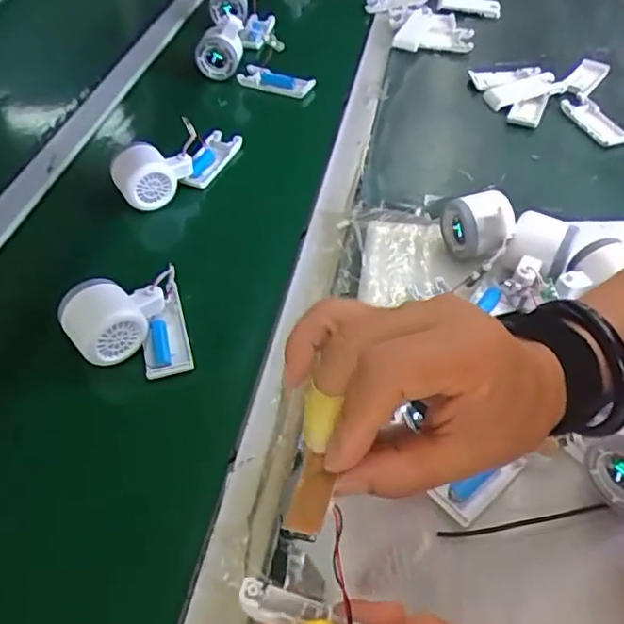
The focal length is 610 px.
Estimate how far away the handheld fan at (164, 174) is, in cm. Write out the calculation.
Edge pixels: (123, 198), (240, 135)
Real span ≈ 15.1 cm
Span in the image = √((240 − 123)² + (198 − 135)²) = 133 px
Distance from the camera = focal length × real span / span in the image = 610 × 15.1 / 133 = 69.3 cm
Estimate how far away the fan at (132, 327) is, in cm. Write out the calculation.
Edge pixels: (62, 330), (181, 304)
Real span ≈ 10.5 cm
Span in the image = √((181 − 62)² + (330 − 304)²) = 122 px
Distance from the camera = focal length × real span / span in the image = 610 × 10.5 / 122 = 52.5 cm
